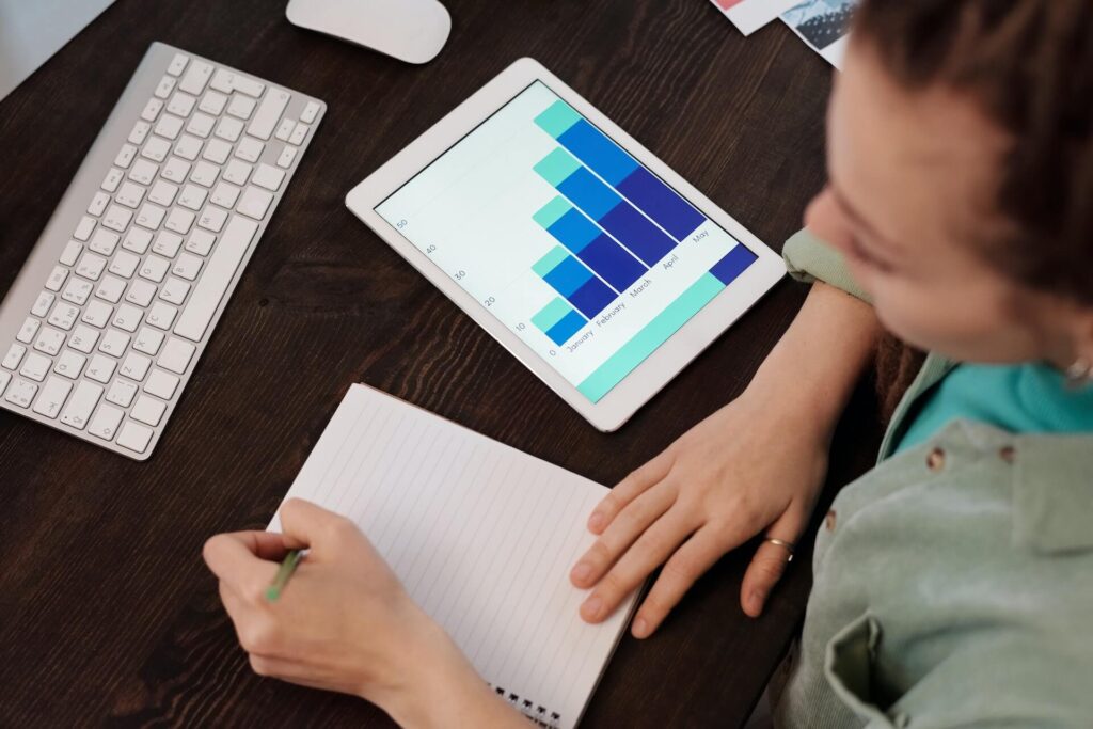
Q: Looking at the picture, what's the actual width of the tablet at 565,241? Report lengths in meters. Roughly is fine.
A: Roughly 0.20 m.
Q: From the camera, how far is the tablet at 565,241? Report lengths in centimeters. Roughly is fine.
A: Roughly 107 cm.
